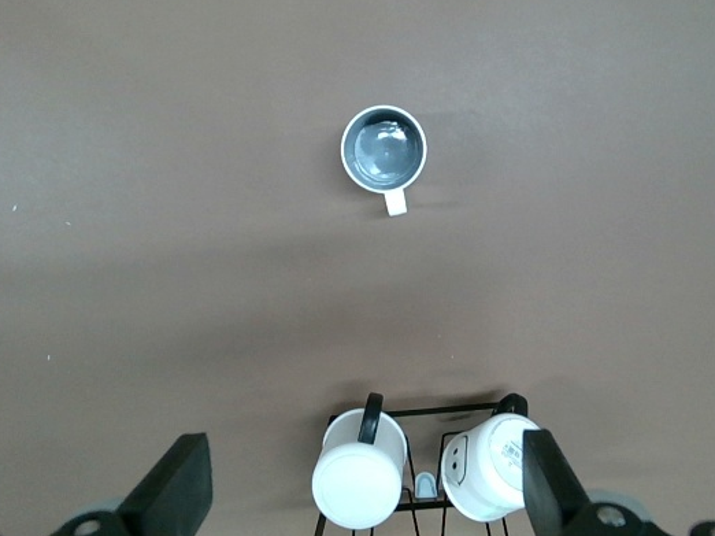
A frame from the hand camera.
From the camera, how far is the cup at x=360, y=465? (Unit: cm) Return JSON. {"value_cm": 50.1}
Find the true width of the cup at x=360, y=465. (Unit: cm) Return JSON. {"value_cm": 8.3}
